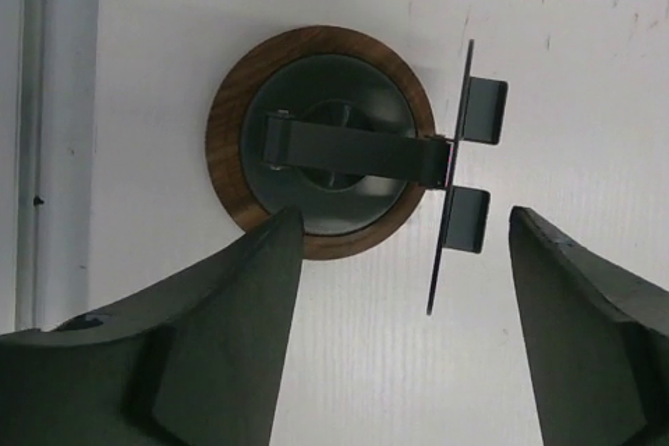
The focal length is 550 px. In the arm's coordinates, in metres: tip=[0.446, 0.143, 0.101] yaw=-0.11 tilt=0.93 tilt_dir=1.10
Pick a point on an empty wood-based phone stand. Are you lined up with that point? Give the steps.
Empty wood-based phone stand: at (328, 142)
Where the gripper would land if it went straight down: (328, 194)
Offset right in the picture ≈ -0.006 m
Offset up in the picture ≈ 0.020 m
Picture right, in the arm's axes = (cos(yaw), sin(yaw)) = (cos(-0.11), sin(-0.11)) = (0.994, -0.110)
Picture up, in the arm's axes = (-sin(yaw), cos(yaw)) = (0.110, 0.994)
Move = offset right × picture right + offset up × picture up = -0.006 × (0.994, -0.110) + 0.020 × (0.110, 0.994) = (-0.004, 0.021) m
Target = tip + move = (0.446, 0.143) + (-0.004, 0.021) = (0.442, 0.164) m
Length of the move = √((-0.004)² + 0.021²) = 0.021 m
Lined up (within 0.02 m)? 0.021 ≥ 0.02, so no
